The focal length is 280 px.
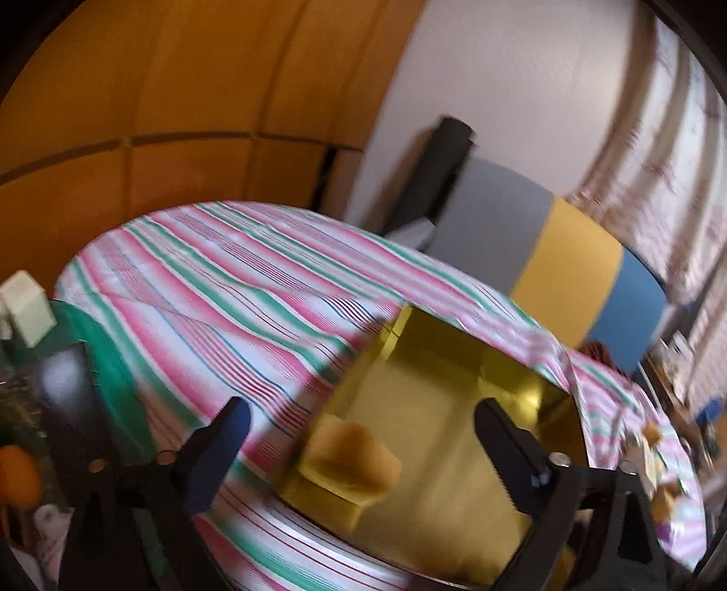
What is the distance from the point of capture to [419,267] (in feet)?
1.74

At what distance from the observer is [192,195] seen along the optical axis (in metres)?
0.55

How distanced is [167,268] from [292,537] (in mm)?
352

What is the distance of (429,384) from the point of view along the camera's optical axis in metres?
0.31

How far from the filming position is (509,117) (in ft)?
2.83

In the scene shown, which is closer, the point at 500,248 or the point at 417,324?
the point at 417,324

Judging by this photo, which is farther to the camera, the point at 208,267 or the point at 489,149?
the point at 489,149

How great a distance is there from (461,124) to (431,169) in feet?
0.84

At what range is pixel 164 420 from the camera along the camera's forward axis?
0.565 ft

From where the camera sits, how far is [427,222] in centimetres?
98.8

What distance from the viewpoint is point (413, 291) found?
1.545 feet

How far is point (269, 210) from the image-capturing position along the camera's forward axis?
1.897ft

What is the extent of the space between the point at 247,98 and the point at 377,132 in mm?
829

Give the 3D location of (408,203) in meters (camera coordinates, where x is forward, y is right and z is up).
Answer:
(1.068, 0.194, 0.468)

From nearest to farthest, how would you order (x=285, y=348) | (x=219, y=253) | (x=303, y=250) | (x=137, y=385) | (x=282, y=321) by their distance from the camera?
(x=137, y=385) < (x=285, y=348) < (x=282, y=321) < (x=219, y=253) < (x=303, y=250)

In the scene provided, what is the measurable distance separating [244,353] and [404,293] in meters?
0.29

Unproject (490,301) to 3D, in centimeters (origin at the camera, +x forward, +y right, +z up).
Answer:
(51.2, 25.7, 3.3)

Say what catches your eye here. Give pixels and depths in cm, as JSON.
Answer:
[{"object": "yellow sponge", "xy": [349, 459], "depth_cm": 14.2}, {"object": "gold tin", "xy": [454, 358], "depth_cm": 34.3}]
